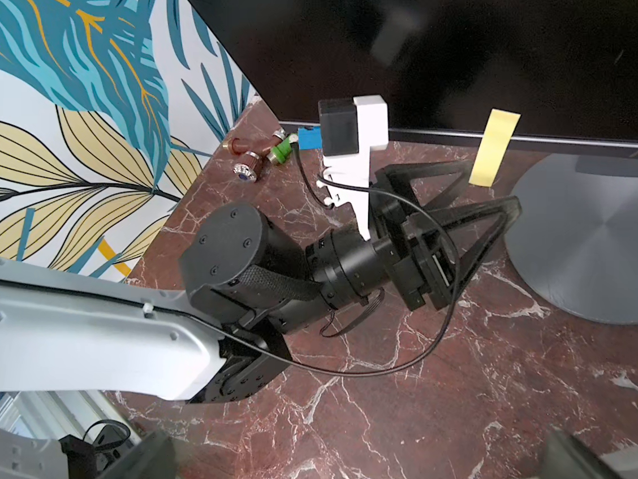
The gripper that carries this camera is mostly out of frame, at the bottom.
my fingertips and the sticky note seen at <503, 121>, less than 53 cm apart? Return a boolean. True
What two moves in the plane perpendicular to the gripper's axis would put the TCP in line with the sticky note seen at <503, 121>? Right by 10.3 cm and up by 3.2 cm
